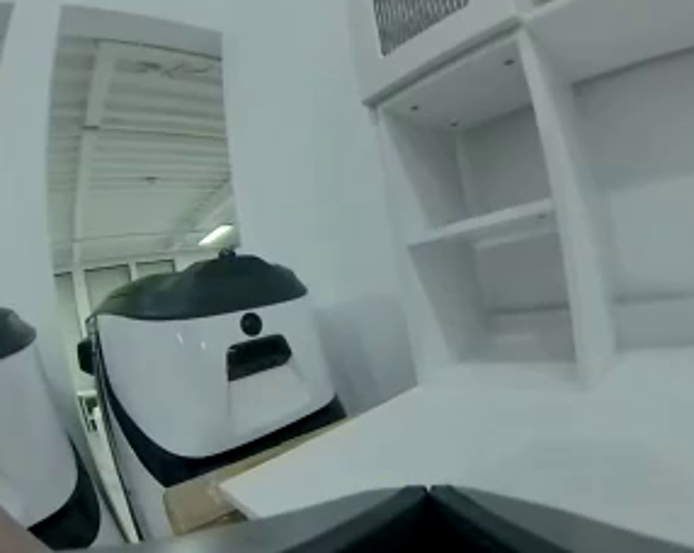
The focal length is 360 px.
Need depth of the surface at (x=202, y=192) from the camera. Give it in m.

4.613 m

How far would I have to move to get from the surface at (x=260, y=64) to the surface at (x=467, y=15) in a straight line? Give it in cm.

122.0 cm

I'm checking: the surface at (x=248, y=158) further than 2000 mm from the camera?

No

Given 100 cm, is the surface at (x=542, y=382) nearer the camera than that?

Yes

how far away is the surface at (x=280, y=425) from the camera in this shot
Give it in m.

0.813 m

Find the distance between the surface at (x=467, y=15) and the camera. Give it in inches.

17.5 in

